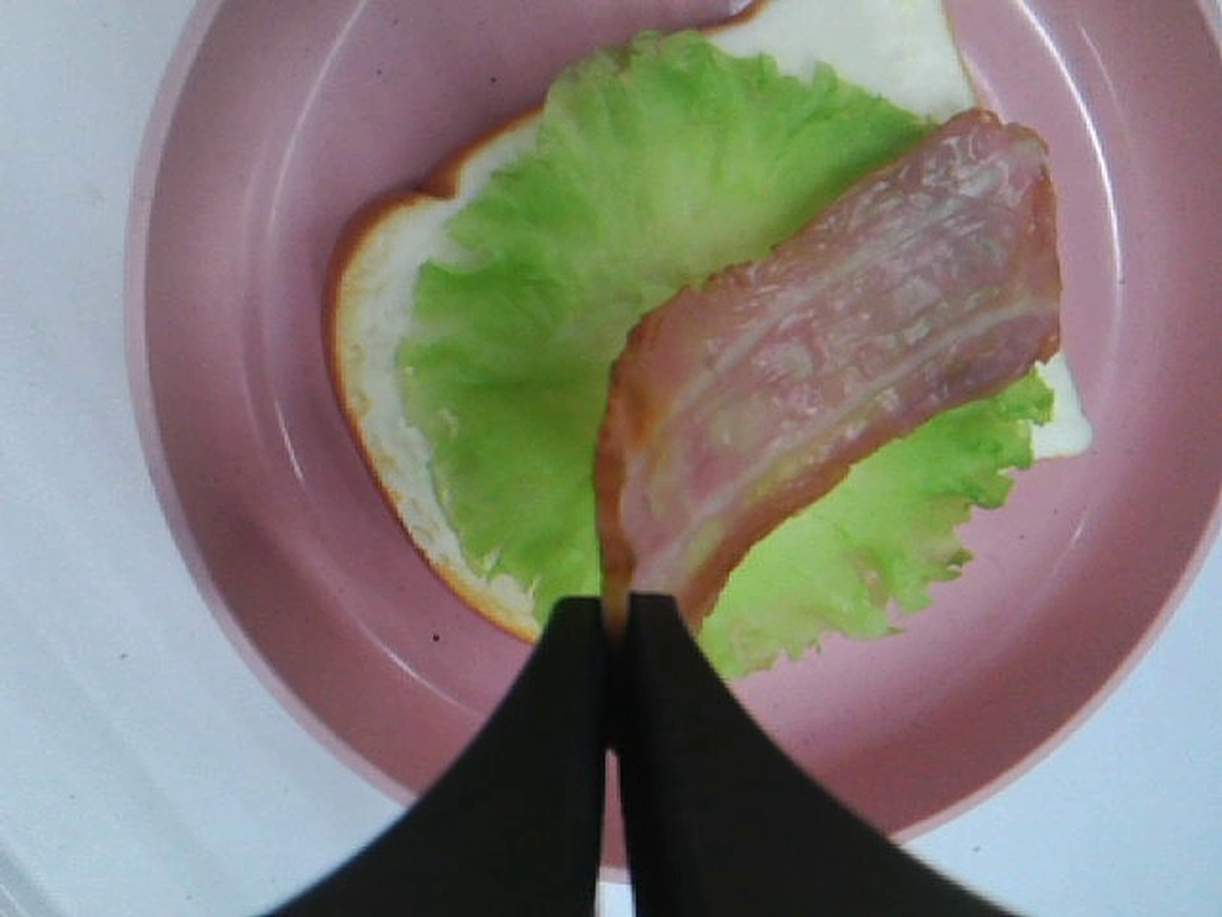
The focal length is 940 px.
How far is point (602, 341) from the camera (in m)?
0.16
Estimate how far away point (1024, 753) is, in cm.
19.2
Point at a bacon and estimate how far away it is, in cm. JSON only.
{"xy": [909, 300], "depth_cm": 14.8}
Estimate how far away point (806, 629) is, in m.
0.18
